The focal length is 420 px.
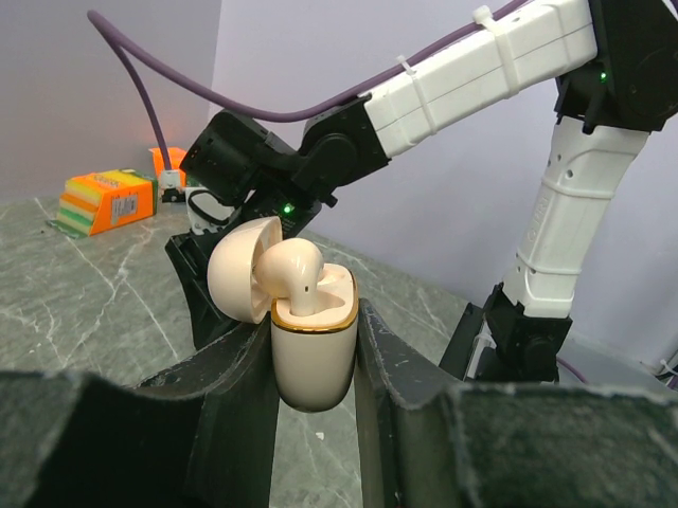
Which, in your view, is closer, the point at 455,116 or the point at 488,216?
the point at 455,116

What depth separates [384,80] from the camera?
1.130 feet

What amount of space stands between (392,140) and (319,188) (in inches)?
2.81

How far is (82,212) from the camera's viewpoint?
630mm

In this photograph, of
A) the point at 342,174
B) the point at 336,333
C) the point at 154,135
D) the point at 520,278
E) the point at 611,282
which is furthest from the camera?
the point at 154,135

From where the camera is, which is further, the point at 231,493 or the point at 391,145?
the point at 391,145

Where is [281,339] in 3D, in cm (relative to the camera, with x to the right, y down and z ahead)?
(-1.4, 2.0, 10.2)

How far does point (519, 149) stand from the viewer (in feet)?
2.232

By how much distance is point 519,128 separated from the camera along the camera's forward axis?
67.0 cm

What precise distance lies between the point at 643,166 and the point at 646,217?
78 millimetres

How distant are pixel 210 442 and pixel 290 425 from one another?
1.250 ft

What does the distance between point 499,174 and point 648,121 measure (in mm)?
380

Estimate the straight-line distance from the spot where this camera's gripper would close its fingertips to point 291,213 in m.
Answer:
0.220

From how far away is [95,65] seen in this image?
27.45 inches

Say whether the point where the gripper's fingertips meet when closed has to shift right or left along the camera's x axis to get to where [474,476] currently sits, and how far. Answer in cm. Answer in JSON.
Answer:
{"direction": "right", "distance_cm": 1.6}

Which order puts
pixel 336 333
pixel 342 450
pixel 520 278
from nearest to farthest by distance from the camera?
pixel 336 333 < pixel 342 450 < pixel 520 278

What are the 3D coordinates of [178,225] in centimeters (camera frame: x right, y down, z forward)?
(-28.2, -5.5, 73.4)

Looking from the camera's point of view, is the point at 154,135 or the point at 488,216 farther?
the point at 154,135

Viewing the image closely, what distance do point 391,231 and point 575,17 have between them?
21.39 inches

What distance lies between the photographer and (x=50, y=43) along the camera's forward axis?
0.627 metres

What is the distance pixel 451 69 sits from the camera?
1.047ft

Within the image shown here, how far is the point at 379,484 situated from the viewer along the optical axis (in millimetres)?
67

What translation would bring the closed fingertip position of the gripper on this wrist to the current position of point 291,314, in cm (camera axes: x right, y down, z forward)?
(-0.5, -0.3, -4.7)

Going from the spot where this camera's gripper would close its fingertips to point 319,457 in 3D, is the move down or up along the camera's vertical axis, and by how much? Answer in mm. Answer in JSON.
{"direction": "down", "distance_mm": 173}

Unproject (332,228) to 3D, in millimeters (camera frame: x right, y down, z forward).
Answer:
(-12, -61, 884)

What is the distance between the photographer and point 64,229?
2.076ft

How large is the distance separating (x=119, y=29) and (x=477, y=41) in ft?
2.157
